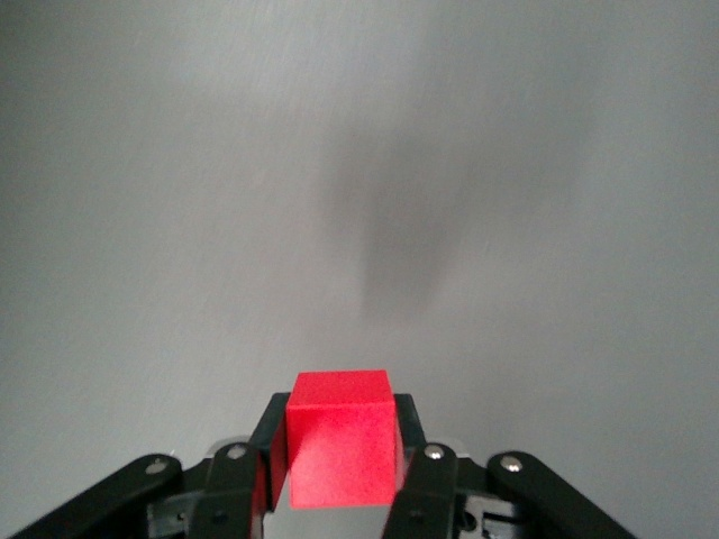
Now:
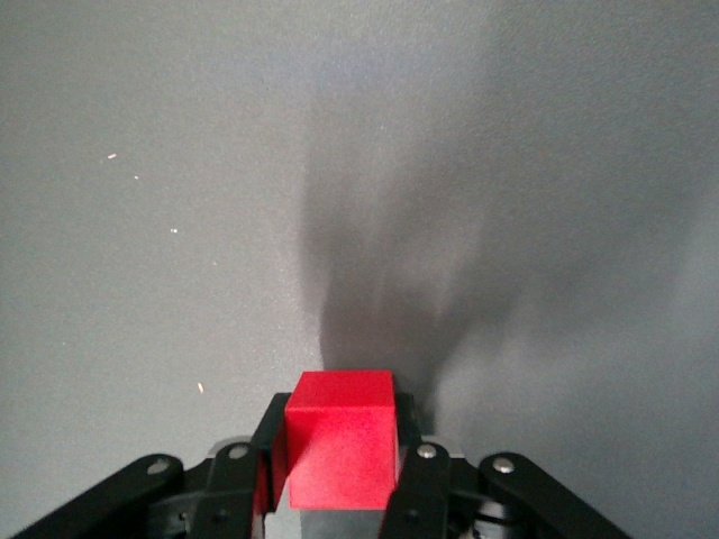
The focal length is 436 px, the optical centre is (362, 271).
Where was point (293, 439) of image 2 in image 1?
moved
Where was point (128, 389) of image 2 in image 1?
out of view
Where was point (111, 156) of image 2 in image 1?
out of view
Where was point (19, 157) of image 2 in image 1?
out of view
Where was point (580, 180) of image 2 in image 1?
out of view
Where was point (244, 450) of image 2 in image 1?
on the gripper
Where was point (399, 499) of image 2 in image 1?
on the gripper
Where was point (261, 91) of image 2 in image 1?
out of view
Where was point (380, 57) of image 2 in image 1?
out of view
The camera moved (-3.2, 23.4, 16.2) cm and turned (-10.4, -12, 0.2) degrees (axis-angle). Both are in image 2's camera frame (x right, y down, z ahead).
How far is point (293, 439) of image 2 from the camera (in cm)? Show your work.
In image 1: it moved, so can't triangulate
Depth ~ 14.2 cm
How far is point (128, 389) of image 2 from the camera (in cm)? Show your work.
In image 1: out of view, so can't triangulate
Depth ~ 19.4 cm
